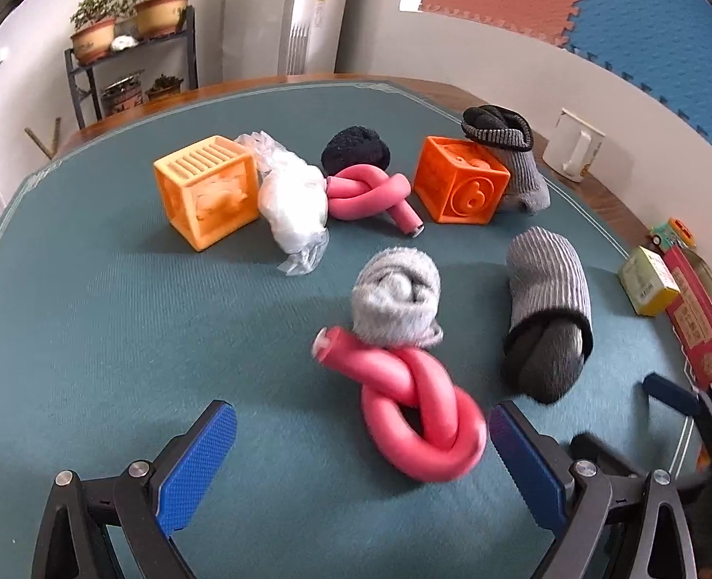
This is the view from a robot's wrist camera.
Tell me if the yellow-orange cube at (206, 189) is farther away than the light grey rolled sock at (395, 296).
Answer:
Yes.
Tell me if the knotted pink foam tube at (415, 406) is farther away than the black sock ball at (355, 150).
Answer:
No.
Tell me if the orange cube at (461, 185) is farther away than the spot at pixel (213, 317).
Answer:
Yes.
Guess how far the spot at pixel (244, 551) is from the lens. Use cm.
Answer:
8.4 centimetres.
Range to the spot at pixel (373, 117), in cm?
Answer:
37.8 centimetres.
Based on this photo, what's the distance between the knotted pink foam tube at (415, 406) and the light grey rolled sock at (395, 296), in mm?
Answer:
50 millimetres.
